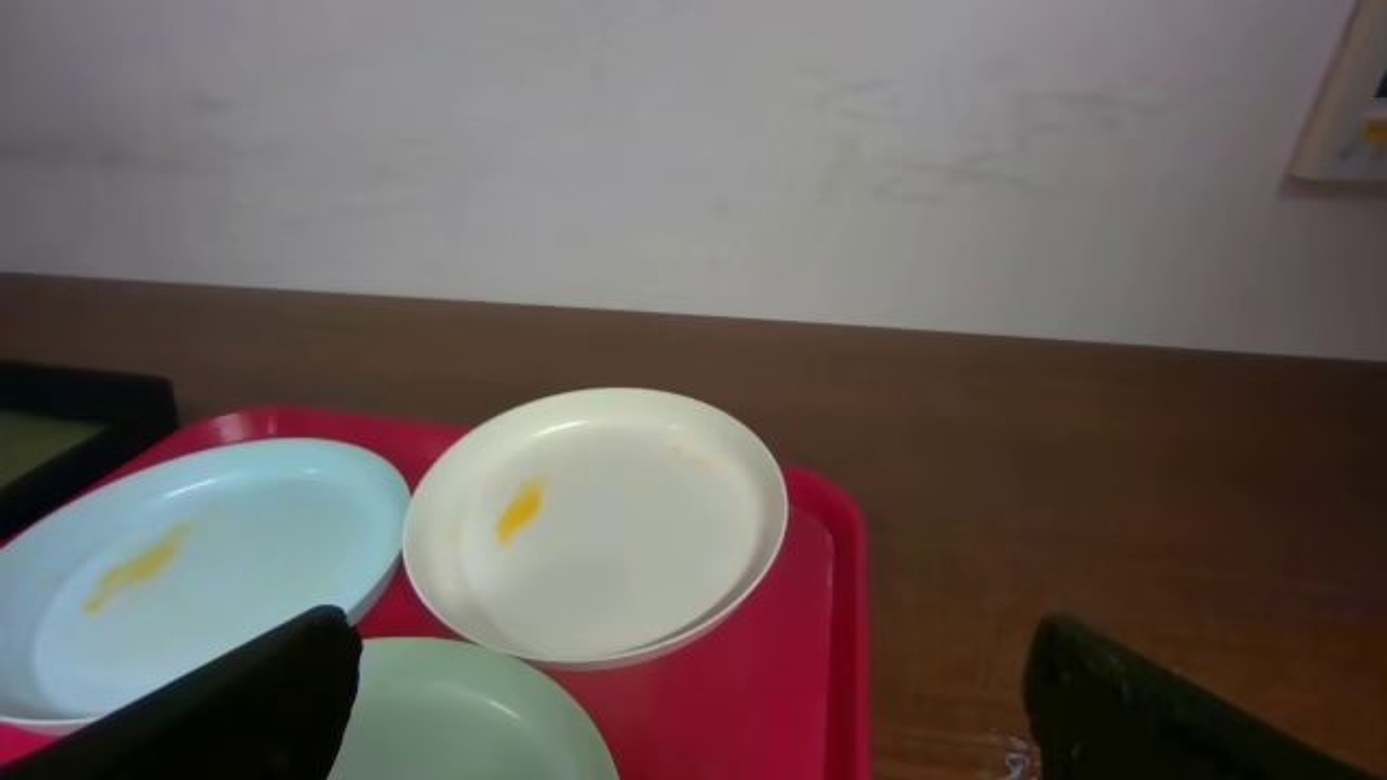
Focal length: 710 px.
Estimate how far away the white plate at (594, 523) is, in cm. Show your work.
Actual size ≈ 18.4 cm
Edges: (406, 528), (783, 528)
Size in pixels = 783 - 406 = 377 px
Distance = focal length * actual size / size in pixels = 710 * 18.4 / 377 = 34.7 cm
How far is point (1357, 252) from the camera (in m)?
0.55
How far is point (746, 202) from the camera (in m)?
0.59
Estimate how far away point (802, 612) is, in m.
0.33
